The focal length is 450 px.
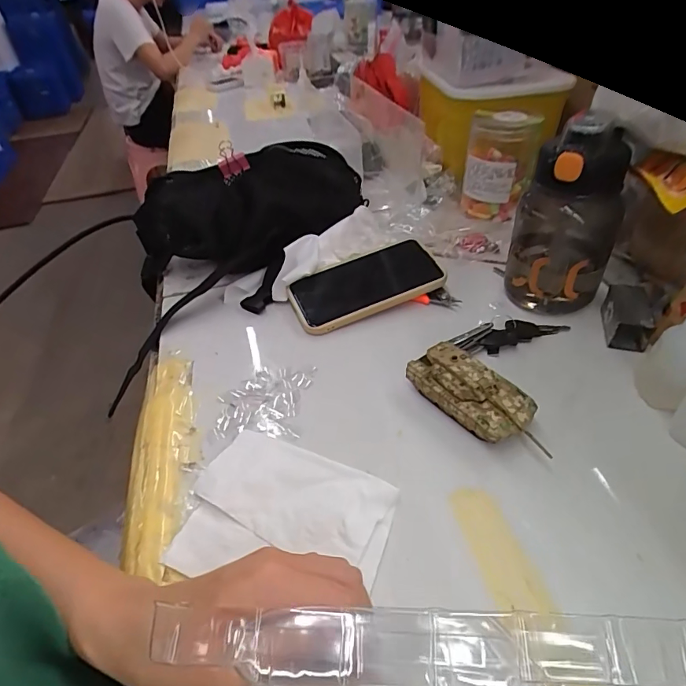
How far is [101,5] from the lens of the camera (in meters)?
1.477

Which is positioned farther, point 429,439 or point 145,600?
point 429,439

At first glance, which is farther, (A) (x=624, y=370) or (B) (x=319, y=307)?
(B) (x=319, y=307)

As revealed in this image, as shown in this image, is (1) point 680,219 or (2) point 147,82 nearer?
(1) point 680,219

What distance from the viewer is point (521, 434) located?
321 mm

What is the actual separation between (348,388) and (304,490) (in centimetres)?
10.2

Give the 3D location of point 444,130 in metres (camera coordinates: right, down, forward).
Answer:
(0.146, -0.308, 0.647)

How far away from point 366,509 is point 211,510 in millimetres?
107

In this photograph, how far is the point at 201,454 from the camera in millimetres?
348

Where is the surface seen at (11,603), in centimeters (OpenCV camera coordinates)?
(-13.4, 10.5, 18.1)

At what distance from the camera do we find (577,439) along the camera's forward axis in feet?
1.101

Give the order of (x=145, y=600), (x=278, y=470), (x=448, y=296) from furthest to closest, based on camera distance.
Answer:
1. (x=448, y=296)
2. (x=278, y=470)
3. (x=145, y=600)

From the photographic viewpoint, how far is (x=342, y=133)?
817 millimetres

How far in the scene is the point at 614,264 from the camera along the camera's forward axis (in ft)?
1.481

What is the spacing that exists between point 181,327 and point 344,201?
0.766ft

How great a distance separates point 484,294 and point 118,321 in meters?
1.322

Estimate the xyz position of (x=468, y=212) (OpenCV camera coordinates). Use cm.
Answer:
(16.7, -17.5, 59.5)

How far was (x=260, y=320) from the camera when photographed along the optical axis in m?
0.469

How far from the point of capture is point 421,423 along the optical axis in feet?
1.171

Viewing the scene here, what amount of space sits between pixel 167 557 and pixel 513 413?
10.09 inches

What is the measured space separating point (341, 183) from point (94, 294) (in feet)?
3.946

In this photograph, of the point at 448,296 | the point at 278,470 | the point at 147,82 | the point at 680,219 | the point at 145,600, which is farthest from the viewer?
the point at 147,82

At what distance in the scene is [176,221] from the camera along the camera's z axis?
0.505 metres
